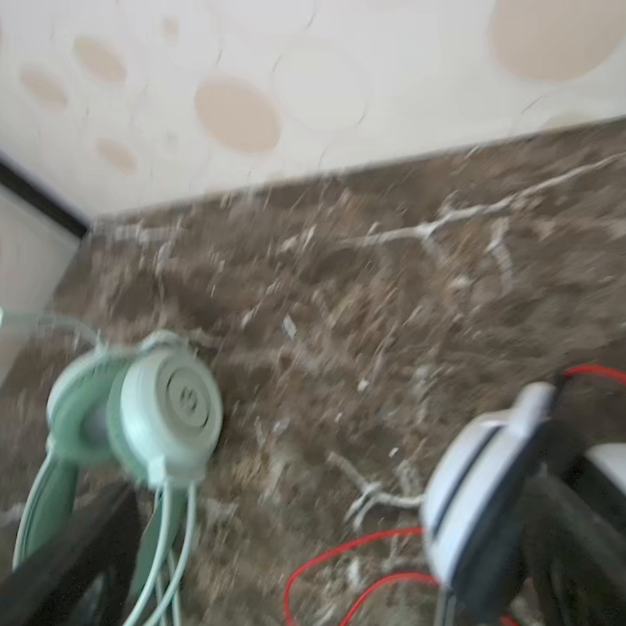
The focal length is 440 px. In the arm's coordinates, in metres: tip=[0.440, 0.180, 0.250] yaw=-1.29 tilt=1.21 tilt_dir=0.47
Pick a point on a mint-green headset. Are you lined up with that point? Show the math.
Mint-green headset: pixel (136, 399)
Where the gripper would land if lowered straight down: (480, 575)
Error right in the picture ≈ -0.234 m
Error up in the picture ≈ 0.115 m
Picture right, in the arm's axes = (cos(yaw), sin(yaw)) = (cos(-1.29), sin(-1.29)) = (0.277, -0.961)
Picture up, in the arm's axes = (-sin(yaw), cos(yaw)) = (0.961, 0.277)
Move = error right · picture right + error up · picture up = -0.234 · (0.277, -0.961) + 0.115 · (0.961, 0.277) = (0.046, 0.257) m
Target = tip + move = (0.440, 0.180) + (0.046, 0.257) = (0.486, 0.437) m
Distance to move = √(0.046² + 0.257²) = 0.261 m
Lined up (within 0.02 m)? 0.261 ≥ 0.02, so no
